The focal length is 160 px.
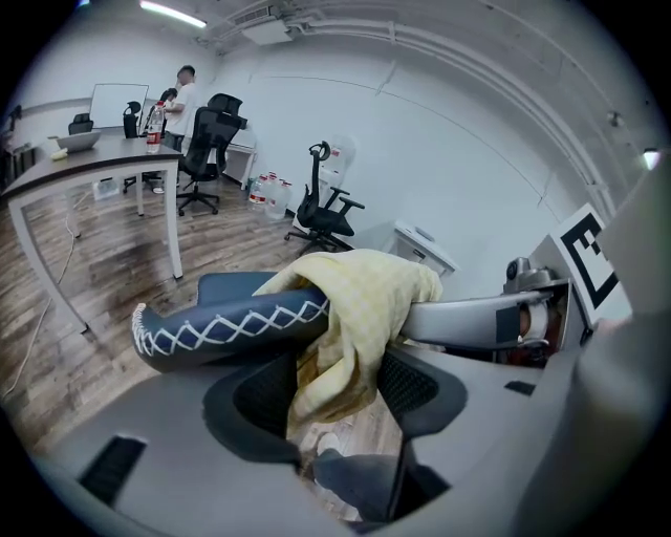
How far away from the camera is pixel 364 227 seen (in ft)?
6.554

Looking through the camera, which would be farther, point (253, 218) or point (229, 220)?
point (253, 218)

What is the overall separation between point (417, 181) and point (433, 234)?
0.647m

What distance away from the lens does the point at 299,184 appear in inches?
82.07

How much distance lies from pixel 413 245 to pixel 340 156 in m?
1.383

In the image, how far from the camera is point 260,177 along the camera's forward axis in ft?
5.605

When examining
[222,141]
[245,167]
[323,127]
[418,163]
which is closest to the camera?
[222,141]

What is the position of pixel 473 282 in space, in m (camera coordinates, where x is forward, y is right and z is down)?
(1.690, 1.808, 0.185)

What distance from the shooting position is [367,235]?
202.0 centimetres

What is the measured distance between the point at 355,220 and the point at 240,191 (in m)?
1.989

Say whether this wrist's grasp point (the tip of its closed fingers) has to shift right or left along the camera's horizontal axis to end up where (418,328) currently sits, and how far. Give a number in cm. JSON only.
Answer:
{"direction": "right", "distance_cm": 5.7}

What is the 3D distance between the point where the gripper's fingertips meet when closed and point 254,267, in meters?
1.251

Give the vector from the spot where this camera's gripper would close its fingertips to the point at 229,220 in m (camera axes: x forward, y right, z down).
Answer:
(1.391, -1.167, -0.576)

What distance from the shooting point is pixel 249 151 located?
6.556ft

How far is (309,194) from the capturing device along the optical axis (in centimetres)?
144.6

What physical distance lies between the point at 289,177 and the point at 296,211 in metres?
0.512

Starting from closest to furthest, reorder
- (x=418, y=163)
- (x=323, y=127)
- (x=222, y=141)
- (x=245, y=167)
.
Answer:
(x=222, y=141) < (x=418, y=163) < (x=323, y=127) < (x=245, y=167)

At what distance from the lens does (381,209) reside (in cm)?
184.3

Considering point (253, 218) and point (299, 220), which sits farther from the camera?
point (253, 218)

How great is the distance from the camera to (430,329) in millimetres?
103

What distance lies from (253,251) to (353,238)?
127.8 cm

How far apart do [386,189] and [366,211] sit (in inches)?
14.32

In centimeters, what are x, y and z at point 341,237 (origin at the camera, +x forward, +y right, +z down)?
(216.6, 8.0, -43.1)

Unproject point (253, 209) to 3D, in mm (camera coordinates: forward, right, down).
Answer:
(1897, -1092, -790)

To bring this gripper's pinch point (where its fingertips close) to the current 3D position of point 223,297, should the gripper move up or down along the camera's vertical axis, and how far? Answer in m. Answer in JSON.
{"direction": "down", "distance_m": 0.038}

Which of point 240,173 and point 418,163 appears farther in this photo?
point 240,173

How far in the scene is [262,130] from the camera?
1.940 metres
